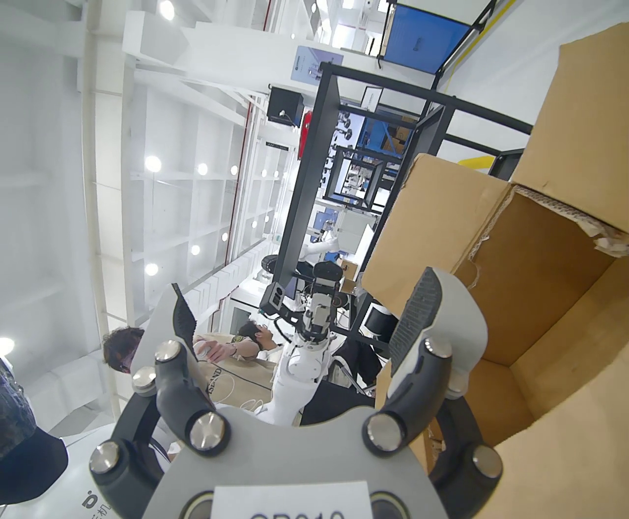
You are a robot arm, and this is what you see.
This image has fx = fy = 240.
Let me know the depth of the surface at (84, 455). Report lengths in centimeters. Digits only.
37.1

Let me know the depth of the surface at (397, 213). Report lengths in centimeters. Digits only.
33.4

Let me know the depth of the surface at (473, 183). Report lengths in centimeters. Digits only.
25.4

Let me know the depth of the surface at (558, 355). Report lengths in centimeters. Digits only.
26.6

